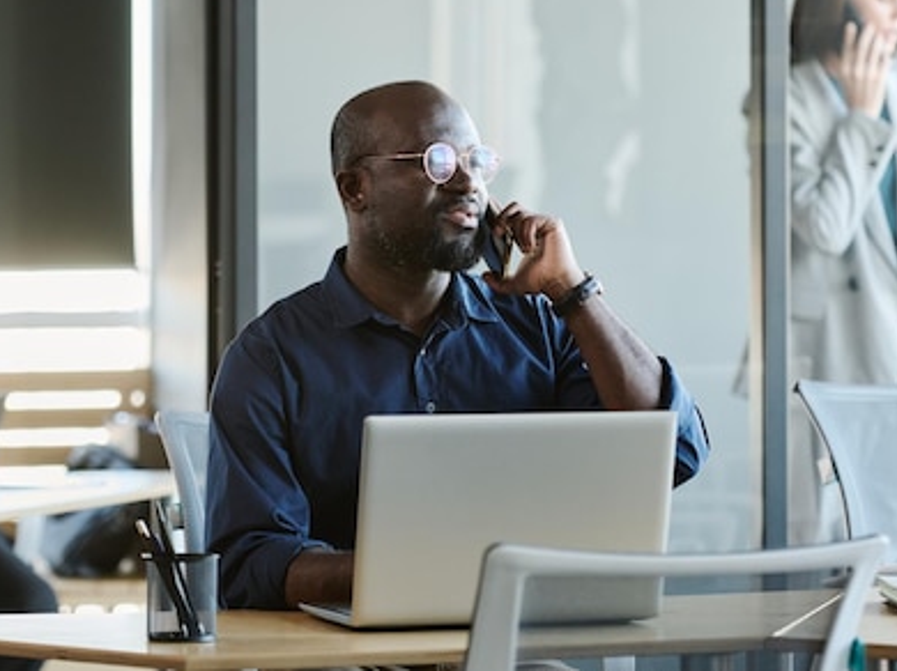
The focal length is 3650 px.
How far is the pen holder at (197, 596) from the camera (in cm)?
434.7
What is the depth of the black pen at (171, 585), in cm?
434.1
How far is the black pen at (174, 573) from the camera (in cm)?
434.1
